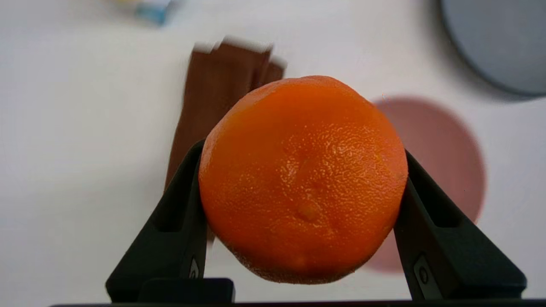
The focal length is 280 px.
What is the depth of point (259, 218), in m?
0.074
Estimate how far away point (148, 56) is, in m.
0.270
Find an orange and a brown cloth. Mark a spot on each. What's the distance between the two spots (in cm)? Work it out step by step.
Orange: at (304, 164), depth ~ 7.3 cm
Brown cloth: at (228, 71), depth ~ 23.7 cm
Difference in the image plane ~ 9.0 cm
Depth difference = 23.7 - 7.3 = 16.4 cm
Total distance = sqrt(difference in the image plane**2 + depth difference**2) = sqrt(9.0**2 + 16.4**2) = 18.7 cm
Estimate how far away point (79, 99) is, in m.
0.268
